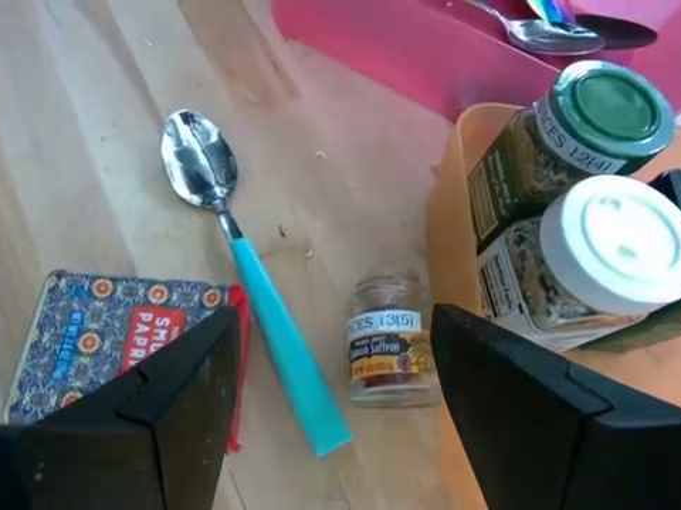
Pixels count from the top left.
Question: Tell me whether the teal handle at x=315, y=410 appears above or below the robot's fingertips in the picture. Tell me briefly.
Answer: The teal handle at x=315, y=410 appears below the robot's fingertips in the picture.

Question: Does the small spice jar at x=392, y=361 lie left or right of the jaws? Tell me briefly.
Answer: Looks like right.

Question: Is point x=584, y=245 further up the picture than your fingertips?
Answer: Yes.

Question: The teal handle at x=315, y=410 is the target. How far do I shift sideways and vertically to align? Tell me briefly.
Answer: Move 0.7 cm to the left and 8.2 cm down.

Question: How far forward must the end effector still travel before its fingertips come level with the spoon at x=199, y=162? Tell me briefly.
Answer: Approximately 15.7 cm.

